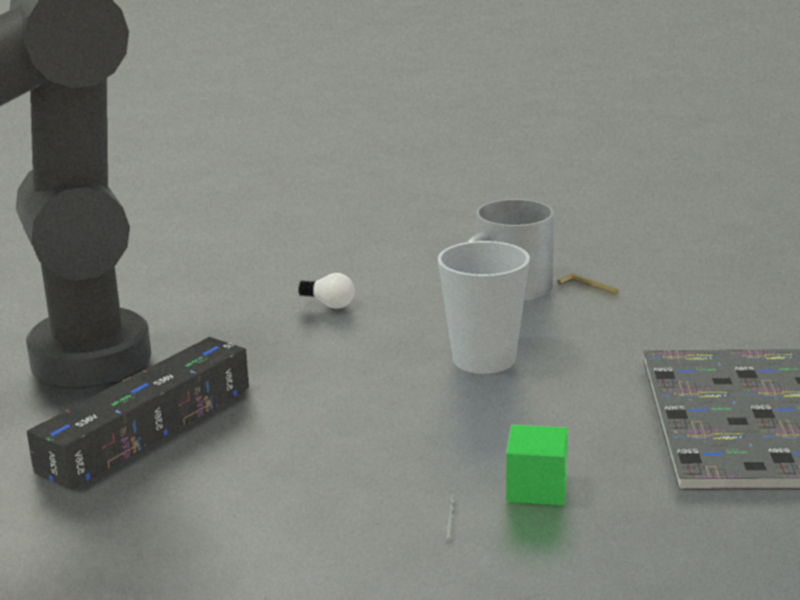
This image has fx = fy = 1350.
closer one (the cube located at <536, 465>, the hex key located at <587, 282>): The cube.
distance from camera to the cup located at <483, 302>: 1.2m.
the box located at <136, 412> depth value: 1.1m.
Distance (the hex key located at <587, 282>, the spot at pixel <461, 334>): 0.2m.
